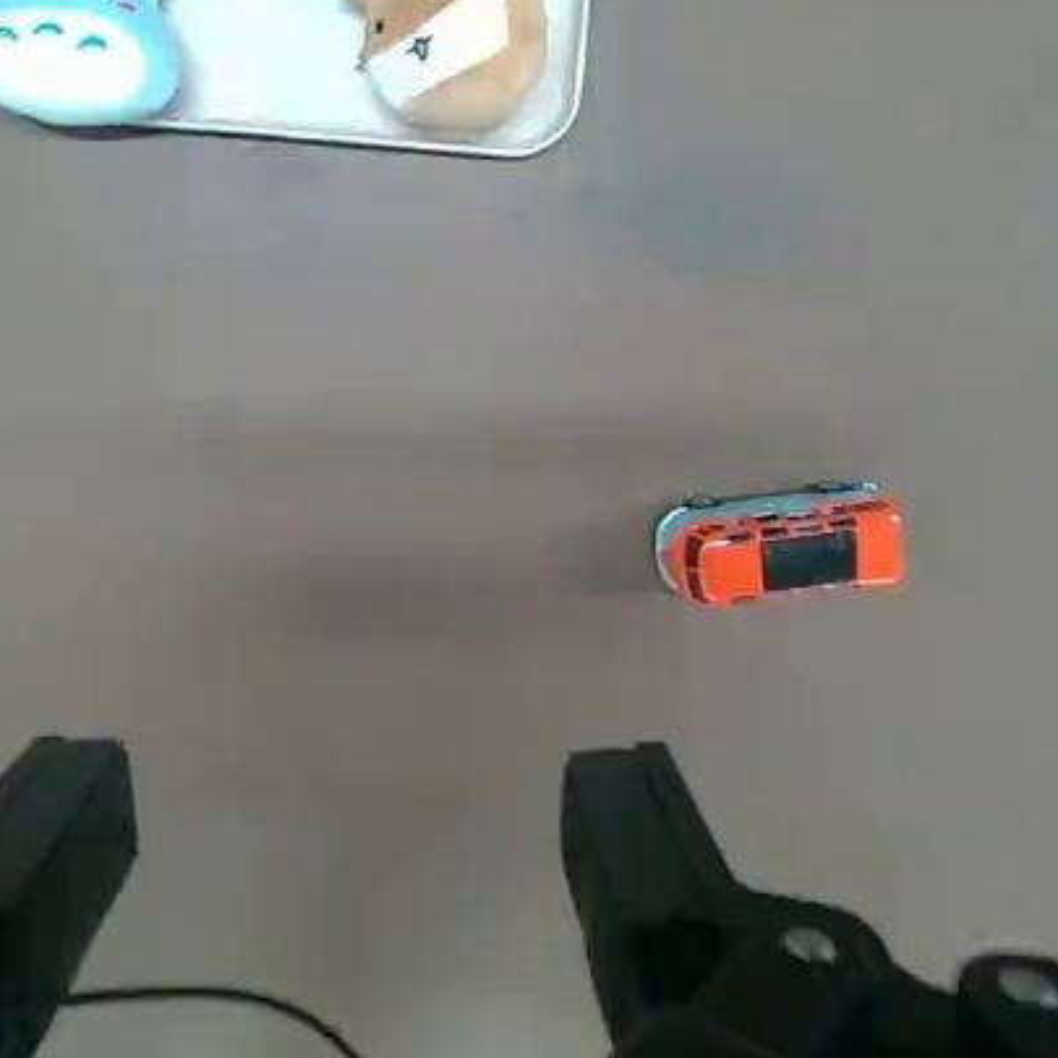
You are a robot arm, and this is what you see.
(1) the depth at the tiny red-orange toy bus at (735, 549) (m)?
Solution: 0.52 m.
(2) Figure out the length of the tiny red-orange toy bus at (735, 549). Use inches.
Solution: 5 in.
